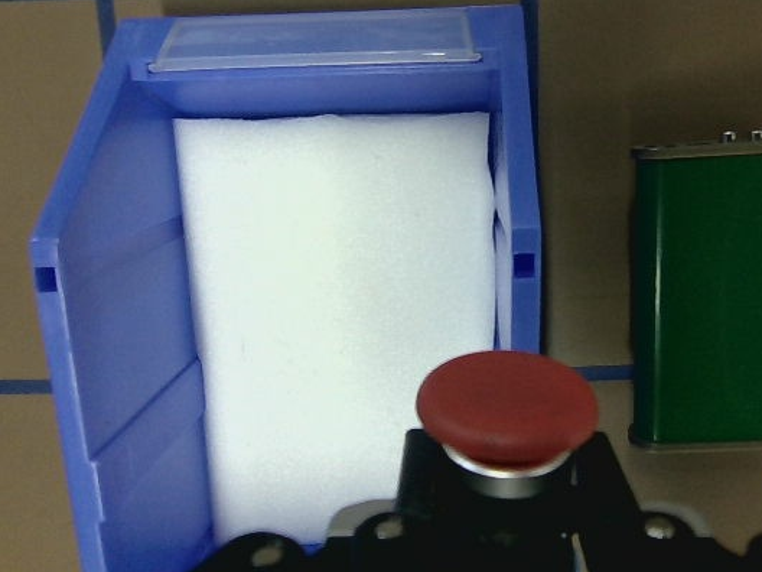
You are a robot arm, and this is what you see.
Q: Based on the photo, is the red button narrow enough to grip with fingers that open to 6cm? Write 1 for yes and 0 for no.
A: 1
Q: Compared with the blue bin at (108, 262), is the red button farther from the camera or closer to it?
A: closer
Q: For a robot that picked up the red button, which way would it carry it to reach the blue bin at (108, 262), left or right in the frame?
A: left
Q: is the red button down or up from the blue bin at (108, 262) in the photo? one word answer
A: down
